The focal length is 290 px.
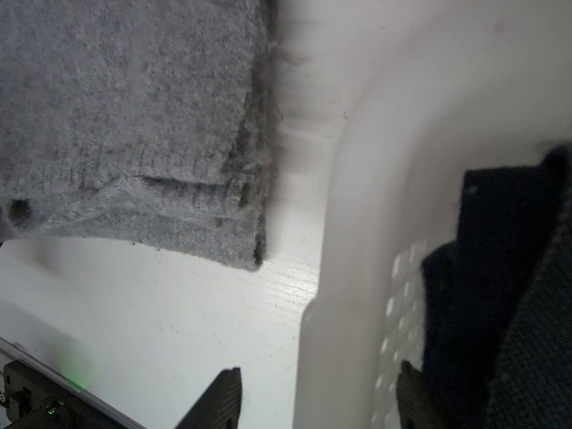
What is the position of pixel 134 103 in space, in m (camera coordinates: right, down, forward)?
(-0.069, -0.048, 0.143)

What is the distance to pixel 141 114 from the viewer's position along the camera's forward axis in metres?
0.141

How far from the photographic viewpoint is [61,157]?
6.45 inches

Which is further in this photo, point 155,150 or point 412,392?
point 155,150

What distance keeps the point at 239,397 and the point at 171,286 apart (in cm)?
15.6

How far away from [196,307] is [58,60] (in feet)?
0.527

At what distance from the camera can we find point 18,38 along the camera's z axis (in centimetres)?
17.5

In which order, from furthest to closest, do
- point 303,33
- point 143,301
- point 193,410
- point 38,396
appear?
1. point 38,396
2. point 143,301
3. point 303,33
4. point 193,410

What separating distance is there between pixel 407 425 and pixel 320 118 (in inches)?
5.25

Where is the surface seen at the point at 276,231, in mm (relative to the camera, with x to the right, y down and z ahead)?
(-5, 10, 185)

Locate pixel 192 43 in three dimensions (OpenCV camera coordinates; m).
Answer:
(-0.040, -0.070, 0.133)

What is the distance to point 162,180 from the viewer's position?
5.46 inches

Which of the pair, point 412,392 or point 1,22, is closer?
point 412,392

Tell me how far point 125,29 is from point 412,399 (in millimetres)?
180

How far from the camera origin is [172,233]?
0.180 meters

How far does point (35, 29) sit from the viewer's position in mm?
168

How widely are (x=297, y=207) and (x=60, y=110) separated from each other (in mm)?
134

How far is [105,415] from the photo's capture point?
11.47 inches

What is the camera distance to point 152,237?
0.189 m

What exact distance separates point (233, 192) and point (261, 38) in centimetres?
6.8

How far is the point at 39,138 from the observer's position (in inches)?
6.79

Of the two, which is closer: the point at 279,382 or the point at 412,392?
the point at 412,392

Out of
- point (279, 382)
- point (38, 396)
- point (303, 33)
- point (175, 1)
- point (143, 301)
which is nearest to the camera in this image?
point (175, 1)
